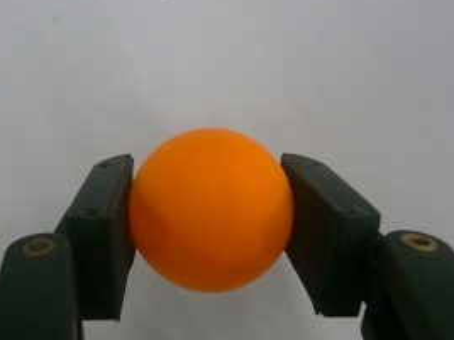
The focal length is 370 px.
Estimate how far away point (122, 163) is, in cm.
10.6
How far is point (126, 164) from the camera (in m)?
0.106
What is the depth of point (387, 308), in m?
0.070
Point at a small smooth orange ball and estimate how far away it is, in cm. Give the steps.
Pixel: (209, 198)
Edges: (210, 129), (210, 291)
Size in pixels = 291 - 129 = 162 px
Physical size ≈ 4.2 cm
Distance = focal length · physical size / size in pixels = 370 · 4.2 / 162 = 9.6 cm
